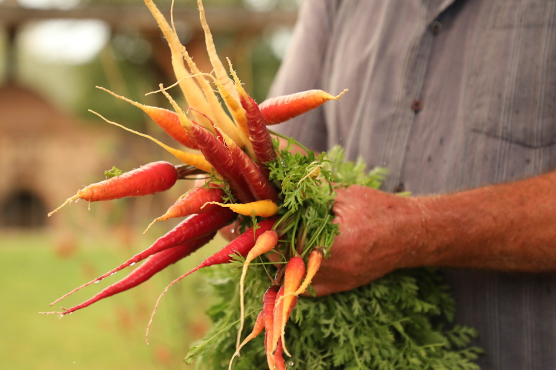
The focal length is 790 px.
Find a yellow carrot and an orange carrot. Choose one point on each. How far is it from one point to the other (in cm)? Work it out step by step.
Yellow carrot: pixel (175, 153), depth ≈ 67.9 cm
Orange carrot: pixel (129, 184), depth ≈ 66.6 cm
Difference in the image plane ≈ 4.6 cm
Depth difference = 67.9 - 66.6 = 1.3 cm
Distance = √(difference in the image plane² + depth difference²) = √(4.6² + 1.3²) = 4.8 cm
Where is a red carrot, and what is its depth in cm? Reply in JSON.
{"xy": [173, 239], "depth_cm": 68.6}
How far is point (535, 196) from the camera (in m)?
0.706
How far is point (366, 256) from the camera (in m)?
0.669
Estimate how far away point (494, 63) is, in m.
0.777
